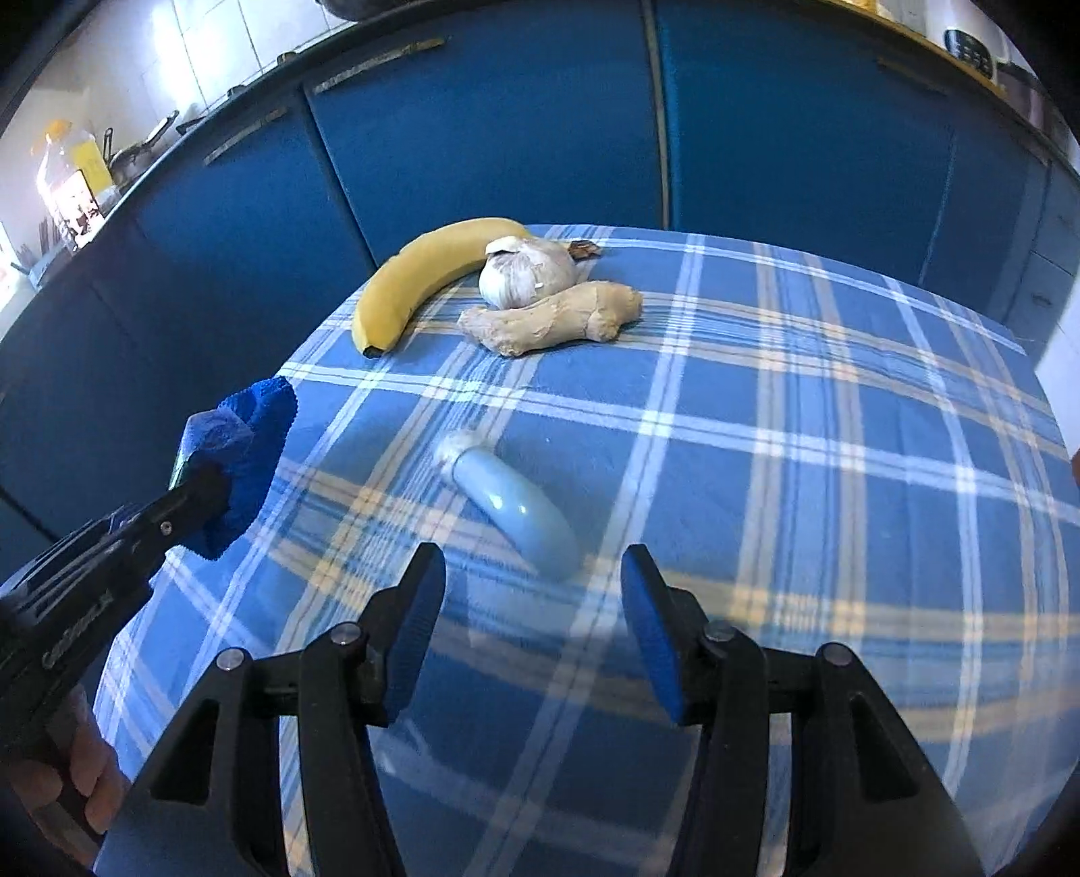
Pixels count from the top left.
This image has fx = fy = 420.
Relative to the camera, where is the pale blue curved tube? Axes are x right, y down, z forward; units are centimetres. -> (-1.0, 1.6, 13.3)
